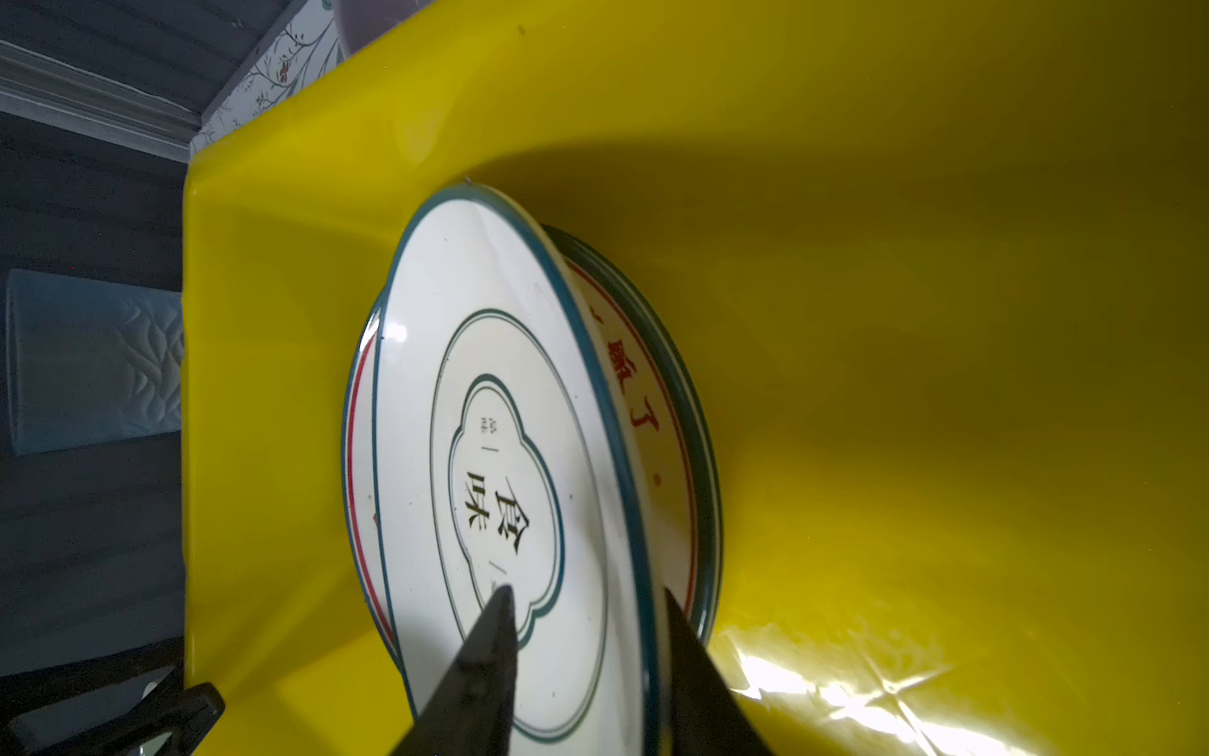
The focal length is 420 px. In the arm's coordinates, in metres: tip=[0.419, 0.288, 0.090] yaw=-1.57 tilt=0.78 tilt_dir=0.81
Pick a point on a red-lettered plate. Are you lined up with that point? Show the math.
Red-lettered plate: pixel (653, 426)
Going straight down, the gripper lands at: (612, 585)
Error right in the image ~ 0.008 m
Error up in the image ~ 0.037 m
Image right, in the arm's axes = (cos(yaw), sin(yaw)) = (cos(-1.57), sin(-1.57)) = (0.001, -1.000)
Image up, in the arm's axes = (-sin(yaw), cos(yaw)) = (1.000, 0.001)
Move = error right * image right + error up * image up = 0.008 * (0.001, -1.000) + 0.037 * (1.000, 0.001) = (0.037, -0.008) m
Goal = tip + move = (0.419, 0.288) + (0.037, -0.008) = (0.456, 0.280) m
Length of the move = sqrt(0.037**2 + (-0.008)**2) = 0.038 m
Lined up (within 0.02 m)? 0.038 >= 0.02, so no
